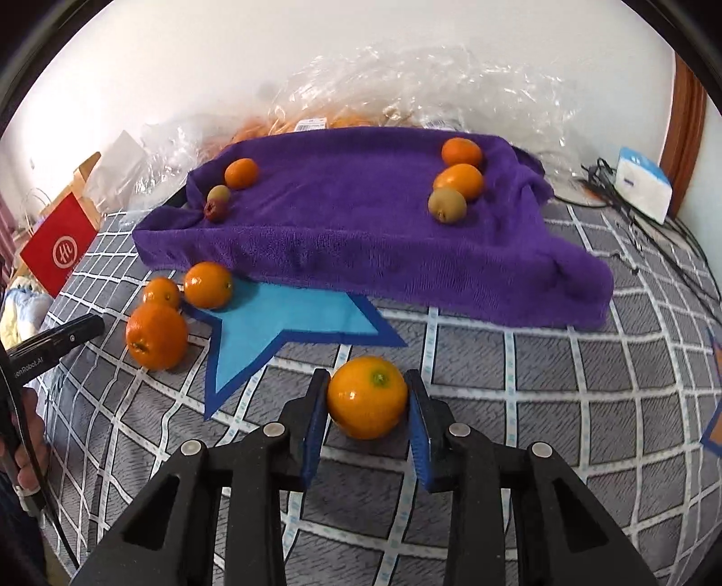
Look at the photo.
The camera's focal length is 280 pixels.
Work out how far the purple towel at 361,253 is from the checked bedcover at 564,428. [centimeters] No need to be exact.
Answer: 14 centimetres
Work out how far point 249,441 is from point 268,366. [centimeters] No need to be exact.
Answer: 7 centimetres
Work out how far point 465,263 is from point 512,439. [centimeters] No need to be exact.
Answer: 9 centimetres
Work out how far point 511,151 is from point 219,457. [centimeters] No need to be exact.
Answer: 31 centimetres
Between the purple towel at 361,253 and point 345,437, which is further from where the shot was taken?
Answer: the purple towel at 361,253
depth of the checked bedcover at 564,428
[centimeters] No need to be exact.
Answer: 10 centimetres
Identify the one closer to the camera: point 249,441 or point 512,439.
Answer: point 249,441
